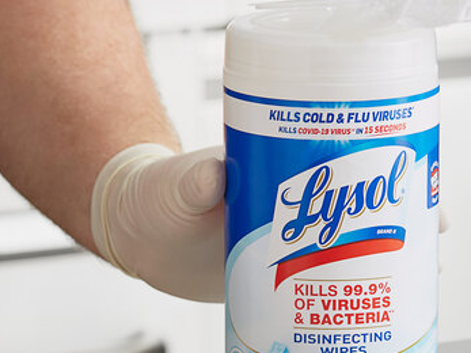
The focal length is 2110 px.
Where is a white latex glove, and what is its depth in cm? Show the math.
Pixel: (163, 219)
Endpoints: (129, 148), (204, 300)
Size in the image = sqrt((204 - 129)**2 + (300 - 148)**2) = 169 px
True size ~ 8.9 cm
Distance = focal length * true size / size in the image = 2110 * 8.9 / 169 = 111.1 cm
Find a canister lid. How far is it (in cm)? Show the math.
Pixel: (323, 45)
Endpoints: (225, 42), (435, 50)
Size in the image = sqrt((435 - 225)**2 + (50 - 42)**2) = 210 px
True size ~ 9.1 cm
Distance = focal length * true size / size in the image = 2110 * 9.1 / 210 = 91.4 cm
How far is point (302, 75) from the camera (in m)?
0.910
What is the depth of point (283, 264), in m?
0.948
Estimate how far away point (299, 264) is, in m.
0.944
